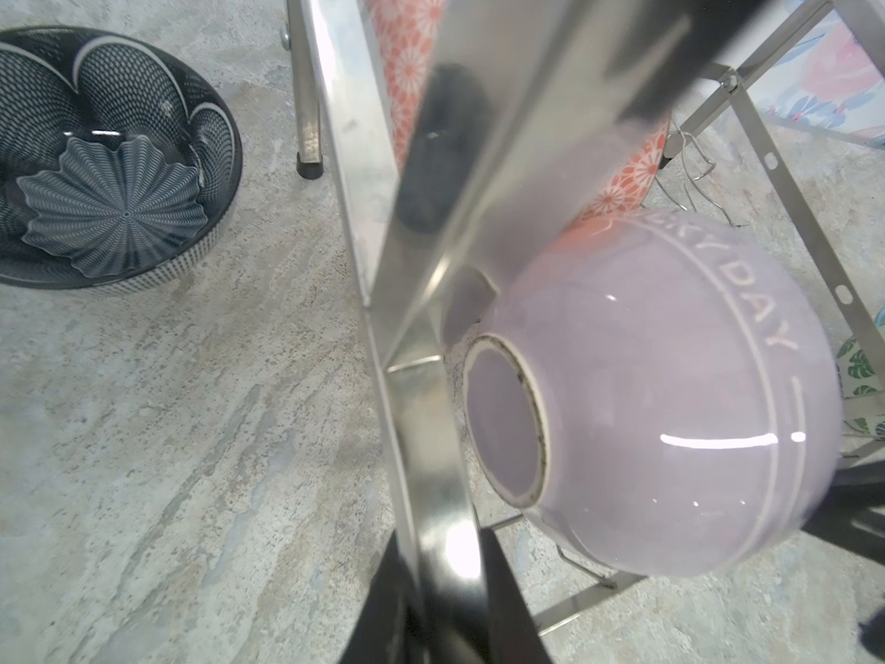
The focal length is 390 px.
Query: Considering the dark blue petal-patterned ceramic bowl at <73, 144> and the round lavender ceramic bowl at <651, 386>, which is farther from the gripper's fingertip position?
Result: dark blue petal-patterned ceramic bowl
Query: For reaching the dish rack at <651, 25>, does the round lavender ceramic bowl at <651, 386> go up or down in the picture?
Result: up
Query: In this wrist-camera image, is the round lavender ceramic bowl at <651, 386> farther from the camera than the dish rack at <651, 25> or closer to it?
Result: farther
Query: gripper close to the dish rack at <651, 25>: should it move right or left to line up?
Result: right
